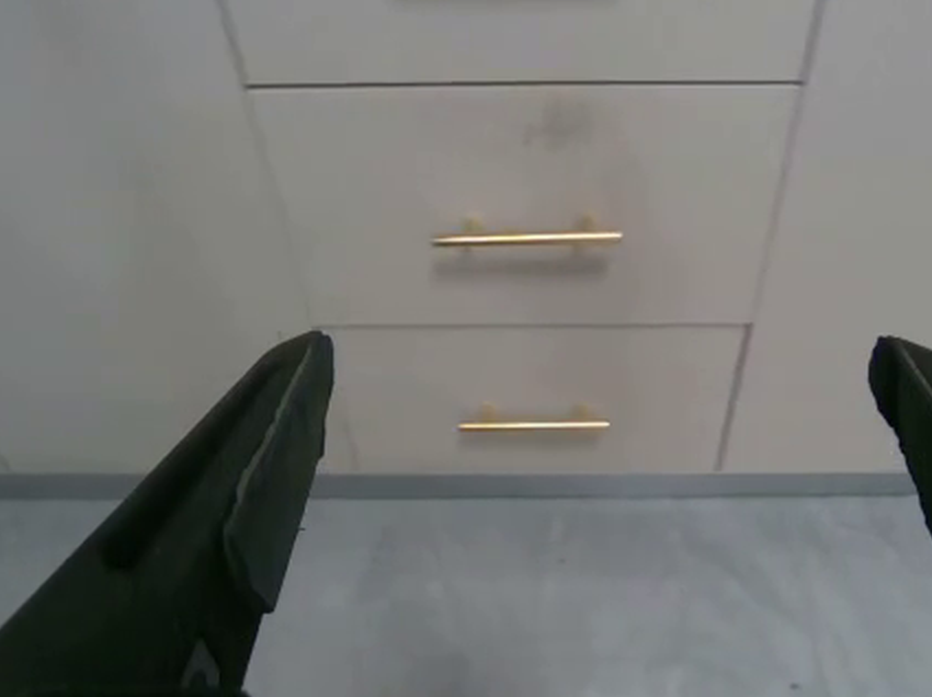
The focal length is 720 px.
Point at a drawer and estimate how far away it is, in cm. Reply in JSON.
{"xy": [648, 158], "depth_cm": 52.6}
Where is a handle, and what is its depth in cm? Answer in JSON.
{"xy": [584, 421], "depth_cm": 69.6}
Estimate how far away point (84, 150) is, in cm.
53.1
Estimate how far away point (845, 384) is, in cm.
67.1
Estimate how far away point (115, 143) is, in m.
0.528
